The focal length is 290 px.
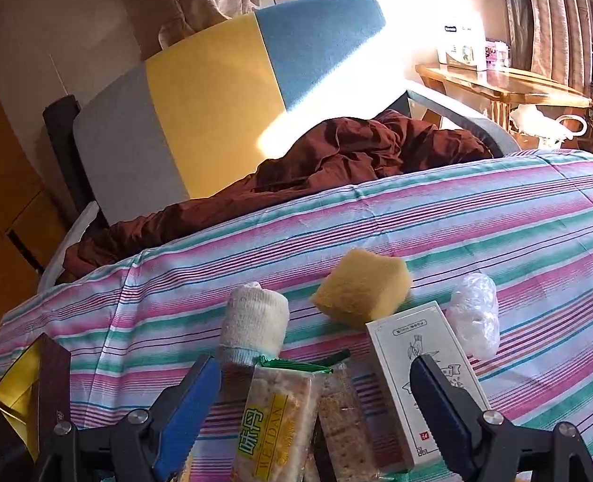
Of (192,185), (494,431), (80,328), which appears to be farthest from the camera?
(192,185)

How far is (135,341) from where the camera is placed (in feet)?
0.935

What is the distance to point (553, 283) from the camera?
0.195m

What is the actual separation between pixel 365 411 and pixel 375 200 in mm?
252

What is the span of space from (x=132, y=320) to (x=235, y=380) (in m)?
0.193

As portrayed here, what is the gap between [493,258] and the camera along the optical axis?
24.0 cm

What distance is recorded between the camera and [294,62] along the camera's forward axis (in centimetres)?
74.0

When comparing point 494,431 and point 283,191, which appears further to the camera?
point 283,191

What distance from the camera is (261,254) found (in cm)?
33.5

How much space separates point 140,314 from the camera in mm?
319

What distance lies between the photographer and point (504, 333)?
183mm

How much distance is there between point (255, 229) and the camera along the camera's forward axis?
0.375 m

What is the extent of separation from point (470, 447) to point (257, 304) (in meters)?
0.190

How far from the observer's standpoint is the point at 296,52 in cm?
72.6

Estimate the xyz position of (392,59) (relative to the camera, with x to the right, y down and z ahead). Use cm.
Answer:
(28.7, -58.5, 74.9)

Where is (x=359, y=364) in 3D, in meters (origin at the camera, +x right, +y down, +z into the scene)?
(0.048, 0.095, 0.206)

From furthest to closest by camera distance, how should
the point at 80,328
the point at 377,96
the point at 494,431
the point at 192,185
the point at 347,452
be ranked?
the point at 192,185
the point at 377,96
the point at 80,328
the point at 347,452
the point at 494,431

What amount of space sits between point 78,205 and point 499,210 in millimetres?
1349

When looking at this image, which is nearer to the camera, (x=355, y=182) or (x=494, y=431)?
(x=494, y=431)

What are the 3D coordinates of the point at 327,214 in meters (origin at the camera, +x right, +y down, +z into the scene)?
(0.038, -0.033, 0.358)

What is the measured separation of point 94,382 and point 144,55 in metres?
1.150

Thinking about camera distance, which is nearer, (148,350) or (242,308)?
(242,308)

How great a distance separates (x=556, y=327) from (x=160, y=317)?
16.00 inches
